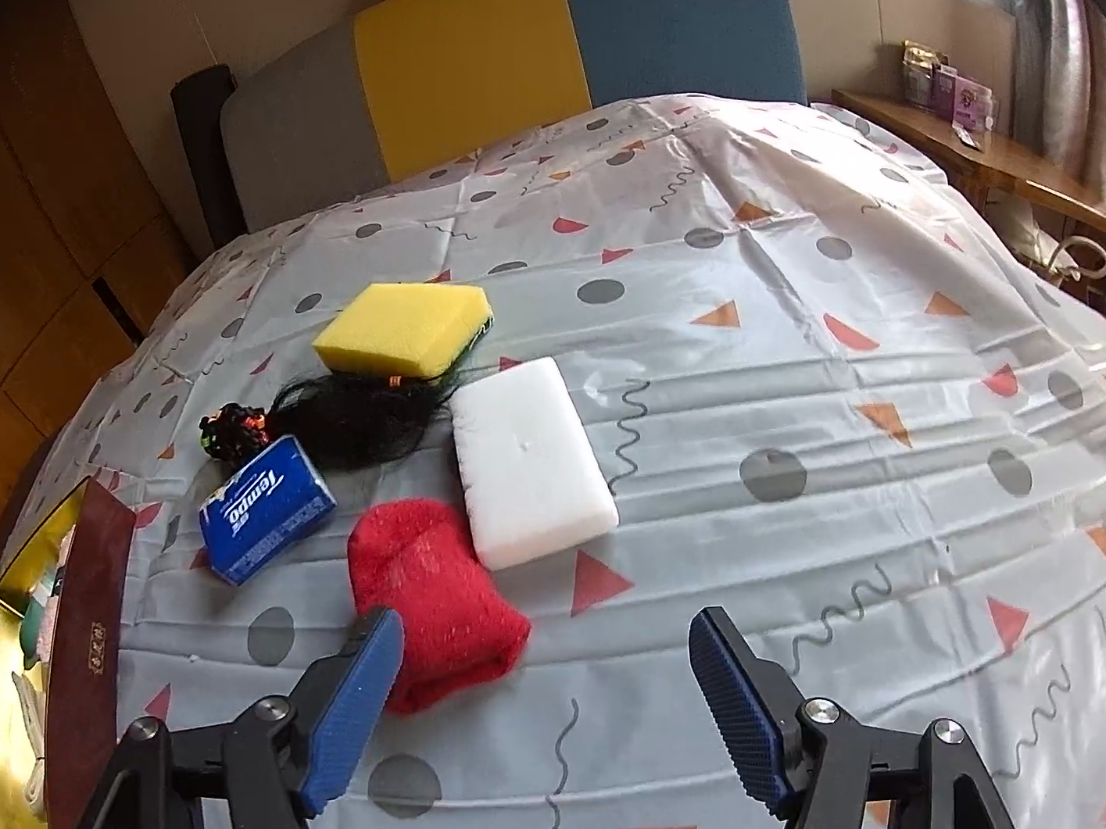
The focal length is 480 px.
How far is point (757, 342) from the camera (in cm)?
24.0
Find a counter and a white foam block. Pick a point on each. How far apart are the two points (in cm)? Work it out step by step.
Counter: pixel (860, 344), depth ≈ 22.3 cm
White foam block: pixel (533, 461), depth ≈ 20.1 cm
Difference in the image plane ≈ 19.8 cm
Depth difference = 22.3 - 20.1 = 2.2 cm
Distance = √(difference in the image plane² + depth difference²) = √(19.8² + 2.2²) = 19.9 cm
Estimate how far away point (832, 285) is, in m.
0.251
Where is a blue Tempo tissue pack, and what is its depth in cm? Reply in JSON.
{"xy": [266, 507], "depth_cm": 20.9}
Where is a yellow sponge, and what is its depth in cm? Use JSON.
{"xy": [408, 327], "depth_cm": 26.5}
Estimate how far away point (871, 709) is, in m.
0.128
